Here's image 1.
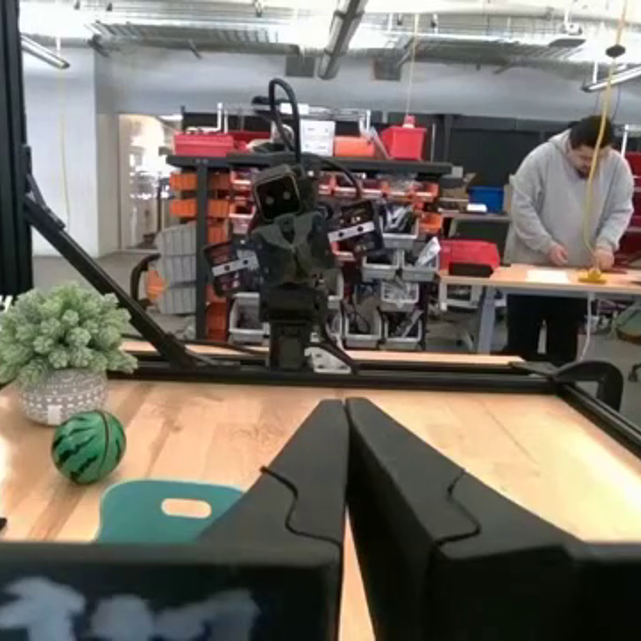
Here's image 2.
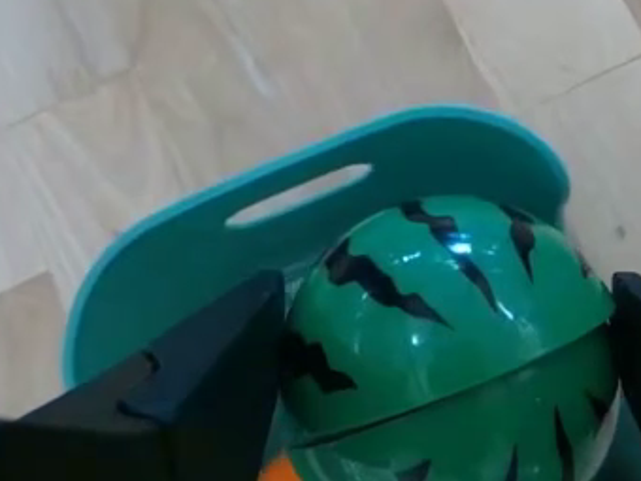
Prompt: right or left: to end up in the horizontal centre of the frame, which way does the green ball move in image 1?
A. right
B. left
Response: A

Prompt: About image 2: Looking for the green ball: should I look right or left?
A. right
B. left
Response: A

